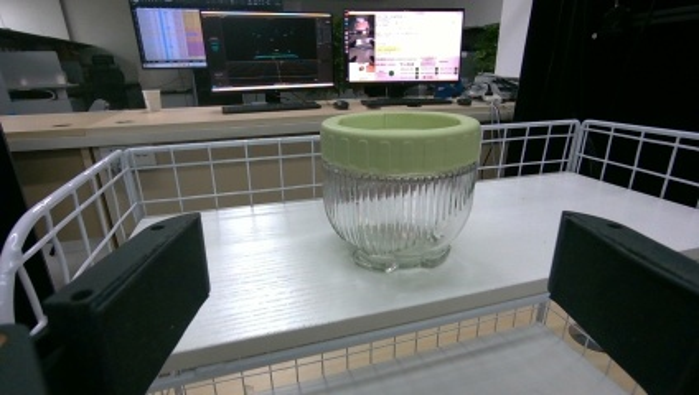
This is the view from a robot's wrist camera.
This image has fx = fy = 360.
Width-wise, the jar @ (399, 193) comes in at 7.2 cm.
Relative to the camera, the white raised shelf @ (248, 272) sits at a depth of 18.6 cm.
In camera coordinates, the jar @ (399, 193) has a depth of 15.7 cm.
